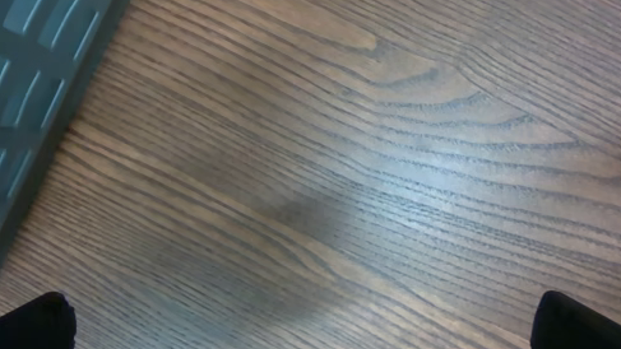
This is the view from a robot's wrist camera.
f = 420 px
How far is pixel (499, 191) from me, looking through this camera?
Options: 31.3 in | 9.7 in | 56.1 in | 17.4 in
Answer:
9.7 in
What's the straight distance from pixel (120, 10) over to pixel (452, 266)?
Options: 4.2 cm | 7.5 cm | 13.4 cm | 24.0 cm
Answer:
24.0 cm
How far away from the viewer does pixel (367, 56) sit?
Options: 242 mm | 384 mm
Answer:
242 mm
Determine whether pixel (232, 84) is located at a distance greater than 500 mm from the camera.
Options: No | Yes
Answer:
No
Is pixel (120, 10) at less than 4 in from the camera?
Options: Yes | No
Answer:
No
